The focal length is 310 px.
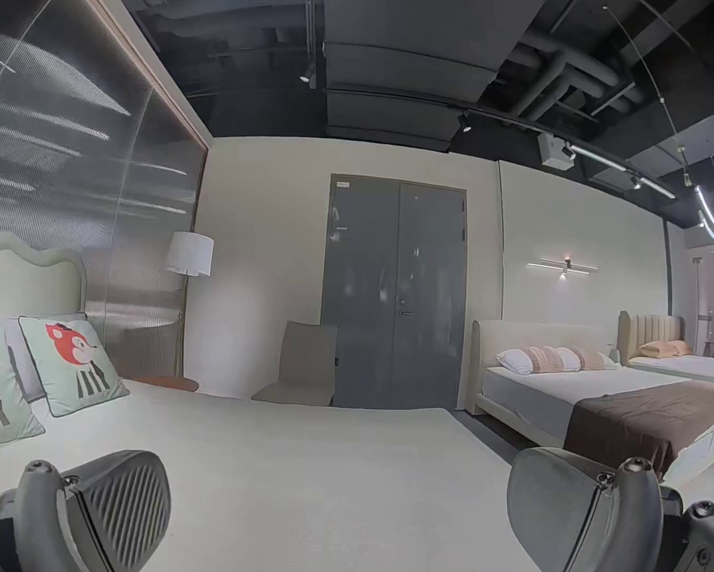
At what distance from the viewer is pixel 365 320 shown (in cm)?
293.9

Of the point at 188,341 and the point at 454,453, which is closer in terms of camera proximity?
the point at 454,453

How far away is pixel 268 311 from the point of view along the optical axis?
2.828 m

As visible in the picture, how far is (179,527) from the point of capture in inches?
15.31

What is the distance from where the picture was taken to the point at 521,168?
324.8cm

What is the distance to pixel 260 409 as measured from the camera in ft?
3.833

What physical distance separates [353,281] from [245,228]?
119.1 cm

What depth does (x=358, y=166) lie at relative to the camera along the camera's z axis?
10.062ft

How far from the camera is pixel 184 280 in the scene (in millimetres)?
2699

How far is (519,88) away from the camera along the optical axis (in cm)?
283.5

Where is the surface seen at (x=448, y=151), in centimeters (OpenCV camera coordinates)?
(103.3, -151.5, 319.2)

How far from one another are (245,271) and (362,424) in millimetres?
2155

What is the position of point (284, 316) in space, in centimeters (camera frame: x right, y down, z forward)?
(-68.0, 28.7, 284.6)

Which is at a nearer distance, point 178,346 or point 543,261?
point 178,346

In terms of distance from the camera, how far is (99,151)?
1341 millimetres

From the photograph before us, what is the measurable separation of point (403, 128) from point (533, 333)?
2.469 meters

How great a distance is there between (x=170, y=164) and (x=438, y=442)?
2.843 metres

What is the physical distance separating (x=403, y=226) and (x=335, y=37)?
1.860 meters

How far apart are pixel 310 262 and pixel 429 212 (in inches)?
51.96

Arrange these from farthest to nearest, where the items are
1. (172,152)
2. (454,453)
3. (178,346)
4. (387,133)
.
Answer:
1. (387,133)
2. (178,346)
3. (172,152)
4. (454,453)

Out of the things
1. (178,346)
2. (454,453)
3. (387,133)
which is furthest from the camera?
(387,133)

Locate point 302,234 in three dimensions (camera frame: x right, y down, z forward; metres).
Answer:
(-0.530, -0.508, 2.946)
